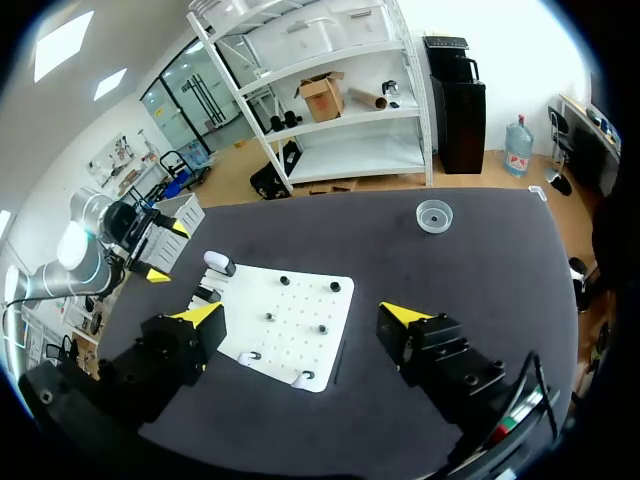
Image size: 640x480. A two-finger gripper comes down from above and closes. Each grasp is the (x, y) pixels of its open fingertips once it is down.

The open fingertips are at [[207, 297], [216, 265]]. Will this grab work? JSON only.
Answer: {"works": false, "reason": "finger_hits_object"}

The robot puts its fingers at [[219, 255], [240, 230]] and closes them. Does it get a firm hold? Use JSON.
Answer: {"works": false, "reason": "finger_hits_object"}

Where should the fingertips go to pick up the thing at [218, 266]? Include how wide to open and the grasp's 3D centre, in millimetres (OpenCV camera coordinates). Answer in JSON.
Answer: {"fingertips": [[217, 275], [227, 255]], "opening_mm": 42, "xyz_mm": [-151, 57, 354]}

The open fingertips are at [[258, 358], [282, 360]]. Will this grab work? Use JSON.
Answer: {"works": false, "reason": "finger_hits_object"}

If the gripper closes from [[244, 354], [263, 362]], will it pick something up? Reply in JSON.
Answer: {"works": true}

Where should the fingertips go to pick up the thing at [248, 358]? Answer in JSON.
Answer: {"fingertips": [[251, 380], [255, 339]]}

